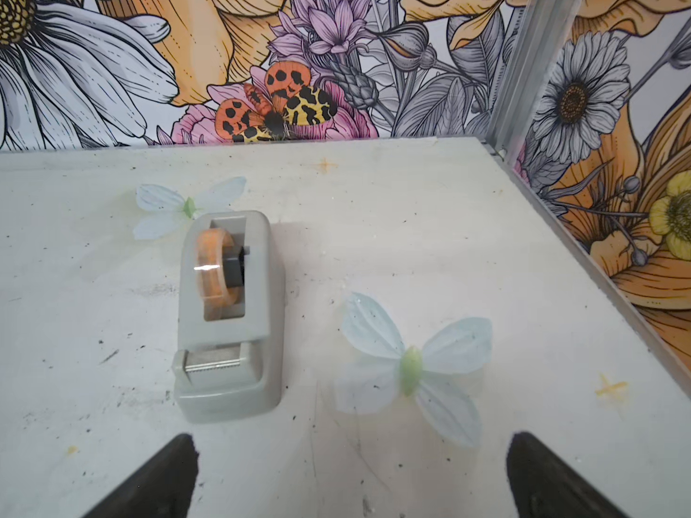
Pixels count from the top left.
Of the spot at 308,312 and the spot at 333,384, which has the smaller depth? Answer in a sentence.

Of the spot at 308,312 and the spot at 333,384, the shallower in depth is the spot at 333,384.

What's the 3D distance the spot at 527,378 to the spot at 127,73? No need to be exact. Reply in plain English.

Straight-line distance, the spot at 527,378 to the spot at 127,73: 19 inches.

Let me check the distance from the spot at 505,4 to the spot at 527,334. No need to be exact. Answer in a sentence.

The straight-line distance between the spot at 505,4 and the spot at 527,334 is 14 inches.

depth from camera for the spot at 505,4
No need to be exact. Answer in a sentence.

The spot at 505,4 lies at roughly 14 inches from the camera.

